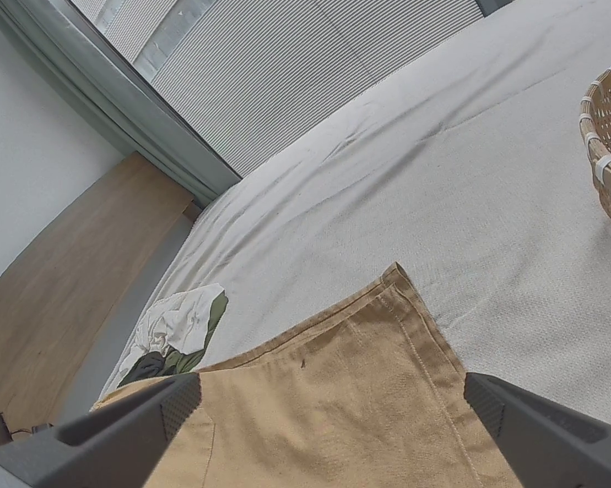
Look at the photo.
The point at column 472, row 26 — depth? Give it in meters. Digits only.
0.683
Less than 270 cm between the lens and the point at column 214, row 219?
yes
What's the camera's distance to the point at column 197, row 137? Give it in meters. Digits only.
1.286
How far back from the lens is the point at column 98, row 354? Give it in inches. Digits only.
33.0
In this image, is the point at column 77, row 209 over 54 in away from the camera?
no
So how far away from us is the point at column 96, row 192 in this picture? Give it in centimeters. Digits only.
106.2
